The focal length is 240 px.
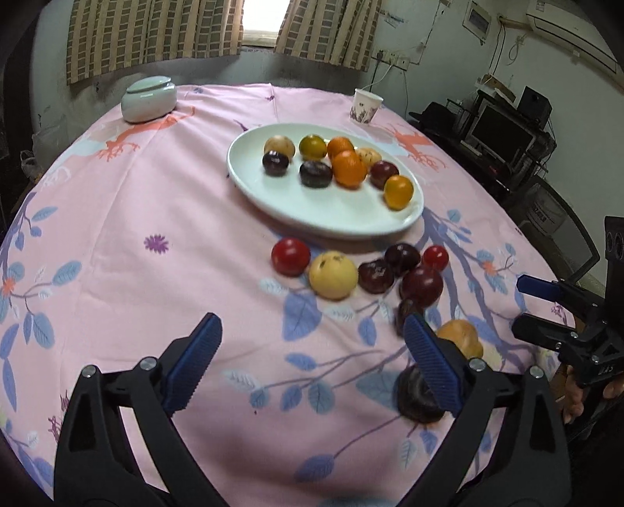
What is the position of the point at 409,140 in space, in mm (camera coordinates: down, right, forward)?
(-259, 236, 507)

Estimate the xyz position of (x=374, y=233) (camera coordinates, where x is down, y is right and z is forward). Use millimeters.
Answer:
(-13, 57, 213)

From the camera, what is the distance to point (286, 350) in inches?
6.20

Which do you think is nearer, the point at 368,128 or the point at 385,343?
the point at 385,343

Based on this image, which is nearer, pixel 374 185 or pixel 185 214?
pixel 185 214

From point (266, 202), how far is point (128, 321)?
155 millimetres

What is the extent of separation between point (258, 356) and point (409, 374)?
0.108 m

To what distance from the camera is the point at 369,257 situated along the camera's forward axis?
0.239 meters

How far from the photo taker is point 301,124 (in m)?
0.359

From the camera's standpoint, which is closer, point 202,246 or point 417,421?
point 417,421

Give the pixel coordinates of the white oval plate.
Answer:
(250, 183)

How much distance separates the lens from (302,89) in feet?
2.108

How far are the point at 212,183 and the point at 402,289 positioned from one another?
0.778 ft

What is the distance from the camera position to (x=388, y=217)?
0.918 ft

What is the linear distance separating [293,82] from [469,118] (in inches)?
46.71

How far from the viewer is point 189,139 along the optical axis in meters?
0.326

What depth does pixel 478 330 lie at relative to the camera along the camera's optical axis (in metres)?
0.200

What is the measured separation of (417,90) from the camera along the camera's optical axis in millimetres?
1154
